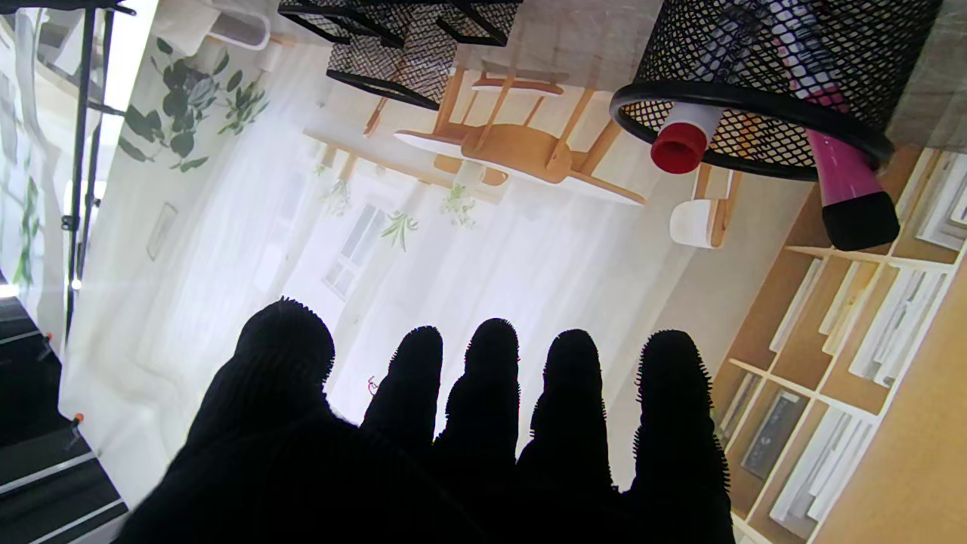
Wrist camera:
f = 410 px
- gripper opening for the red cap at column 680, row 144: 0.5 in.
